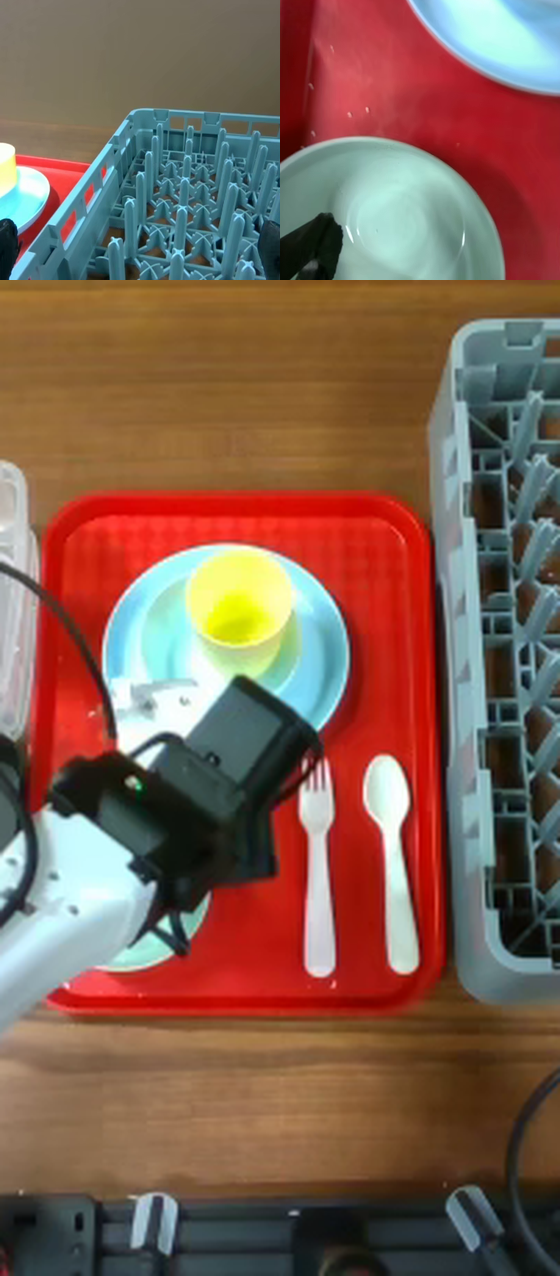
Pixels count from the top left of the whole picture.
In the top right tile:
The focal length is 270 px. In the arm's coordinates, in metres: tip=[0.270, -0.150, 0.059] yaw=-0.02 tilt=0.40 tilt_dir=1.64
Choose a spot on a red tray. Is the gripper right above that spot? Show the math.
Red tray: at (435, 108)
Spot straight below the gripper: (453, 187)
Gap right in the picture ≈ -0.011 m
Gap up in the picture ≈ 0.045 m
Picture right, in the arm's axes = (cos(yaw), sin(yaw)) = (cos(-0.02), sin(-0.02)) = (1.000, -0.020)
Picture up, in the arm's axes = (-sin(yaw), cos(yaw)) = (0.020, 1.000)
Move = gap right × picture right + gap up × picture up = -0.011 × (1.000, -0.020) + 0.045 × (0.020, 1.000) = (-0.010, 0.045) m
Goal = tip + move = (0.270, -0.150) + (-0.010, 0.045) = (0.260, -0.105) m
Length of the move = √((-0.010)² + 0.045²) = 0.046 m
Lined up (within 0.02 m)? 0.046 ≥ 0.02, so no
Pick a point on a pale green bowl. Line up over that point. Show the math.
Pale green bowl: at (379, 215)
Spot straight below the gripper: (453, 187)
Gap right in the picture ≈ -0.046 m
Gap up in the picture ≈ -0.020 m
Picture right, in the arm's axes = (cos(yaw), sin(yaw)) = (cos(-0.02), sin(-0.02)) = (1.000, -0.020)
Picture up, in the arm's axes = (-sin(yaw), cos(yaw)) = (0.020, 1.000)
Move = gap right × picture right + gap up × picture up = -0.046 × (1.000, -0.020) + (-0.020) × (0.020, 1.000) = (-0.046, -0.019) m
Goal = tip + move = (0.270, -0.150) + (-0.046, -0.019) = (0.224, -0.169) m
Length of the move = √((-0.046)² + (-0.019)²) = 0.050 m
Lined up to begin with (within 0.02 m)? 0.050 ≥ 0.02, so no
